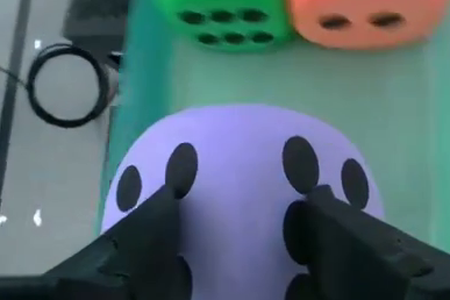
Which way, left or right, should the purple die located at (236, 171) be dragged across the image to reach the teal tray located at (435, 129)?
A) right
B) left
A
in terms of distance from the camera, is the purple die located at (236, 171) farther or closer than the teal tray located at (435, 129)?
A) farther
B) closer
B
